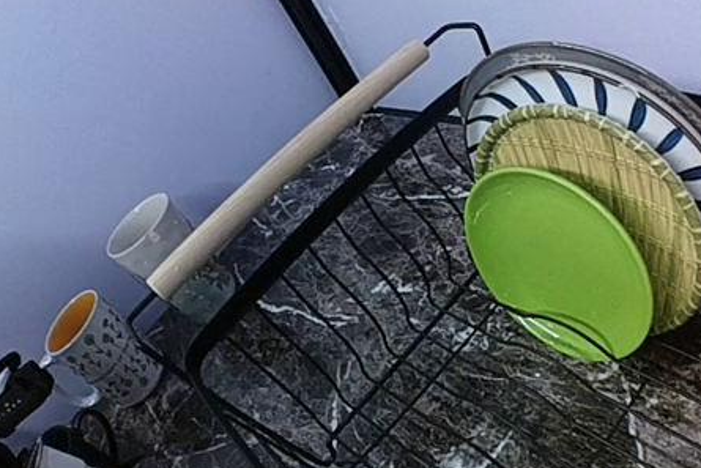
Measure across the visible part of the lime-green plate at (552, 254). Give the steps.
Physical size ~ 14.6 cm
Edge pixels: (476, 183), (642, 341)
Size in the image = sqrt((642 - 476)**2 + (341 - 183)**2) = 229 px
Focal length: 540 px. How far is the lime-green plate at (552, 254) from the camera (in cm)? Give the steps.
Depth = focal length * physical size / size in the image = 540 * 14.6 / 229 = 34.4 cm
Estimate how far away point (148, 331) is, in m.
0.659
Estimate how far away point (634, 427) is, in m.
0.321
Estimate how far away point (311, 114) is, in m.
0.783
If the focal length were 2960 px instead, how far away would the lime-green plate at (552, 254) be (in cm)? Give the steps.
Depth = focal length * physical size / size in the image = 2960 * 14.6 / 229 = 188.7 cm
